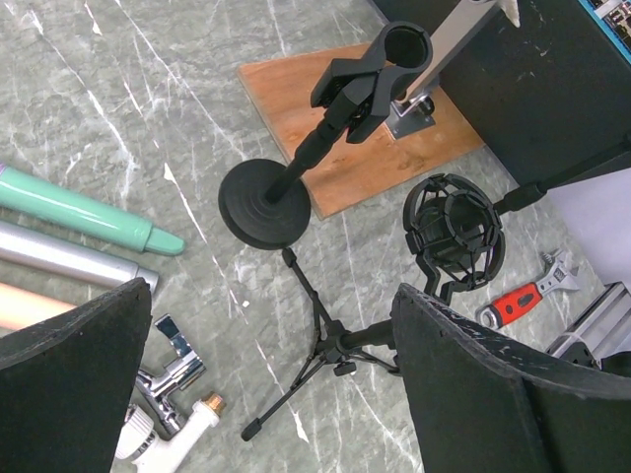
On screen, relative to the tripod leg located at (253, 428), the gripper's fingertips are higher.
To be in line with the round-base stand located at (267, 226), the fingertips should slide 1.9 cm to the left.
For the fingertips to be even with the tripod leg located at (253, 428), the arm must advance 3.1 cm.
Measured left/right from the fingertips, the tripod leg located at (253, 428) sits 2.6 cm to the left.
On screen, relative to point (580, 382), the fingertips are higher.
